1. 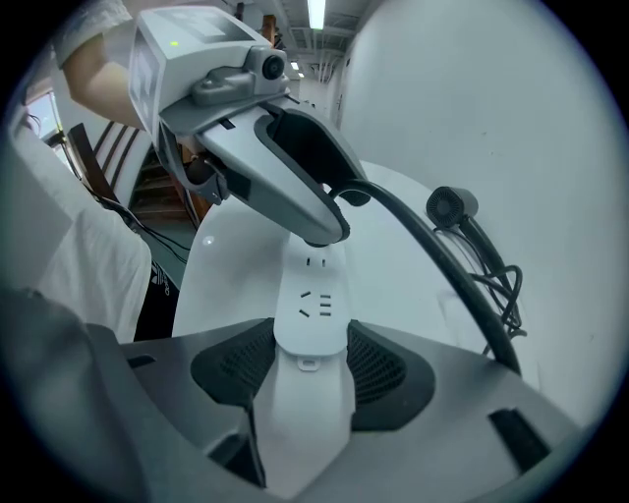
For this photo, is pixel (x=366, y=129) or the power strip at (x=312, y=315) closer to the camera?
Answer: power strip at (x=312, y=315)
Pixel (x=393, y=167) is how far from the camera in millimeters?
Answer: 704
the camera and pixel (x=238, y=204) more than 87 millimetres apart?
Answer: yes
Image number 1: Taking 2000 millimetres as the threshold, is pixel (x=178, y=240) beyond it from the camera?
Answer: no
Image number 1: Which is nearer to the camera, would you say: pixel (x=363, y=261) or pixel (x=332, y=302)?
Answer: pixel (x=332, y=302)
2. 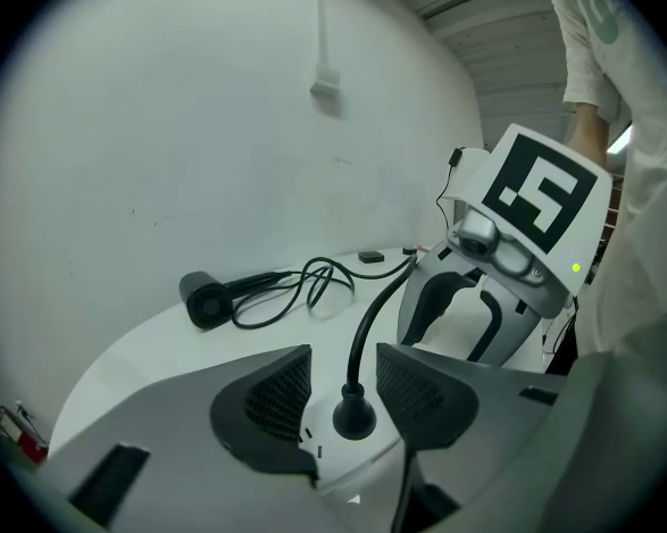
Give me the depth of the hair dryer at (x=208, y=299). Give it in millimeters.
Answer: 218
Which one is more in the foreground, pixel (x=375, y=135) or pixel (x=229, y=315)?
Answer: pixel (x=229, y=315)
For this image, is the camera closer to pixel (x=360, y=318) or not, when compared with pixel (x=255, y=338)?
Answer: no
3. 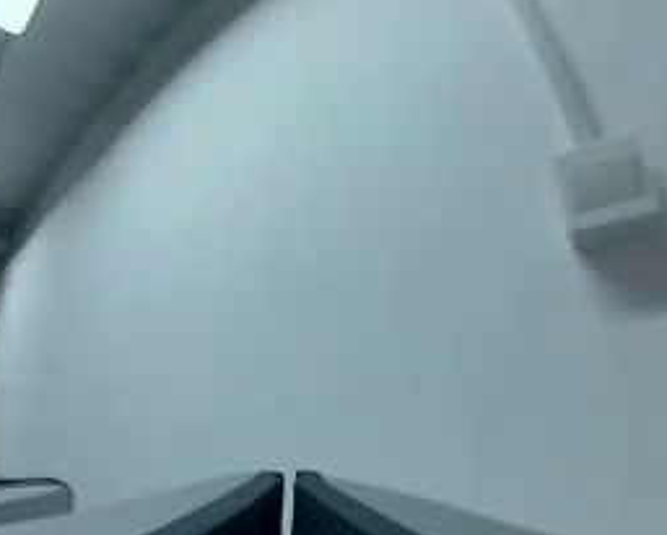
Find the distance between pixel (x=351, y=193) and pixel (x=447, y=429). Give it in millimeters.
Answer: 332
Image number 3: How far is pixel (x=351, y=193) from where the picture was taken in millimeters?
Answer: 550
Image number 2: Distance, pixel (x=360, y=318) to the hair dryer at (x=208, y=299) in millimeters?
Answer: 224
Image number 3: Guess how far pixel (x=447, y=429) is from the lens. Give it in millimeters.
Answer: 387
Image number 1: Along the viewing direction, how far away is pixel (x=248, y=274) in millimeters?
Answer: 144
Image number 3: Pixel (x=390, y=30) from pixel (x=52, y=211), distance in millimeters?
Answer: 1989
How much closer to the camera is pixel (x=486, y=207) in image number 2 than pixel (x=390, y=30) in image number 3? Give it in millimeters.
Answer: 503
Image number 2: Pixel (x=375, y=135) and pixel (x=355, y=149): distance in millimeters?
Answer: 120
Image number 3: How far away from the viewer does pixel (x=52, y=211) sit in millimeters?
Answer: 1791
